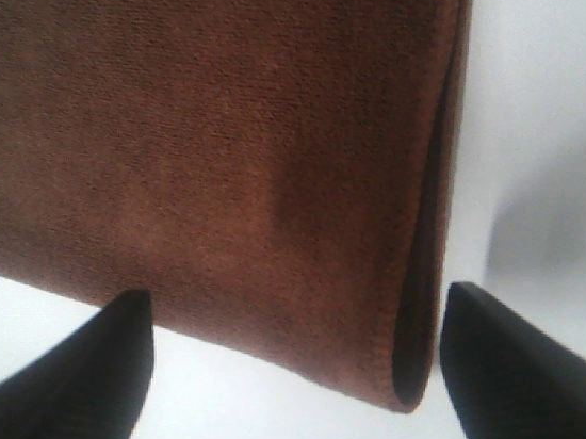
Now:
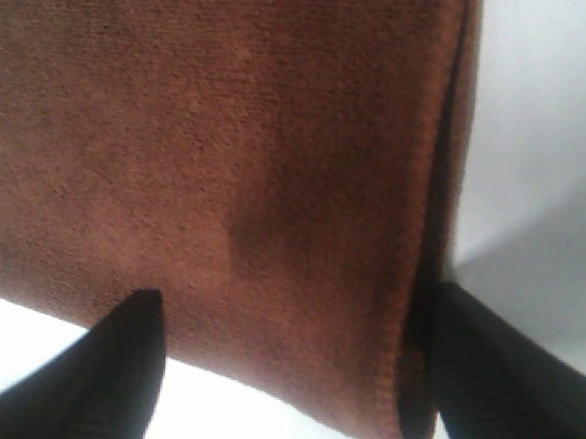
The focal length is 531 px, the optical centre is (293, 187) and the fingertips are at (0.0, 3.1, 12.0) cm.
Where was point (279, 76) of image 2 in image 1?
[301, 84]
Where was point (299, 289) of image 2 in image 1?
[307, 268]
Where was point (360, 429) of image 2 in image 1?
[358, 387]
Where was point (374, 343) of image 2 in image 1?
[373, 308]
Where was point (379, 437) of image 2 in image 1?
[375, 392]
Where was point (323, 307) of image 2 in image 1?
[328, 283]
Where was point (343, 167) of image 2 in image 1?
[351, 161]
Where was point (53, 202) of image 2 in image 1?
[85, 194]
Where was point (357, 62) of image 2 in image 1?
[367, 74]
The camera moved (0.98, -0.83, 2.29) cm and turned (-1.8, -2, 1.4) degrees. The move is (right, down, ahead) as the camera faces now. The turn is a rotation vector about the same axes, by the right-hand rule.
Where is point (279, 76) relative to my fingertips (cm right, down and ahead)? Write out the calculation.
Same point in image 1: (301, 84)
Lens distortion: small
Corrected for the turn = (301, 84) rotated by (1.8, 2, -1.4) degrees = (317, 66)
Parallax in x = 317 - 279 = 38 px
Pixels from centre = 317 - 293 = 24 px
Depth = (focal length × move right - pixels from centre × move ahead) / parallax = (531 × 0.98 - 24 × 2.29) / 38 = (520.38 - 54.96) / 38 = 465.42 / 38 = 12.2 cm
Right of the camera = (x - centre x) × depth / focal length = (279 - 293) × 12.2 / 531 = -0.3 cm
Down from the camera = (y - centre y) × depth / focal length = (76 - 187) × 12.2 / 531 = -2.6 cm
Offset = (right, down, depth) - fingertips = (-0.3, -2.6, 12.2) - (0.0, 3.1, 12.0) = (-0.3, -5.7, 0.2) cm
Between the fingers? no
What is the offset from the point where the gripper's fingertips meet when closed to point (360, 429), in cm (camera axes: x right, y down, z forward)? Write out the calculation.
Same point in image 1: (358, 387)
Lens distortion: small
Corrected for the turn = (358, 387) rotated by (1.8, 2, -1.4) degrees = (381, 367)
Parallax in y = 367 - 429 = -62 px
Pixels from centre = 367 - 187 = 180 px
Depth = (focal length × move down - pixels from centre × move ahead) / parallax = (531 × (-0.83) - 180 × 2.29) / (-62) = (-440.73 - 412.2) / (-62) = -852.93 / (-62) = 13.8 cm
Right of the camera = (x - centre x) × depth / focal length = (360 - 293) × 13.8 / 531 = 1.7 cm
Down from the camera = (y - centre y) × depth / focal length = (429 - 187) × 13.8 / 531 = 6.3 cm
Offset = (right, down, depth) - fingertips = (1.7, 6.3, 13.8) - (0.0, 3.1, 12.0) = (1.7, 3.2, 1.8) cm
Between the fingers? no
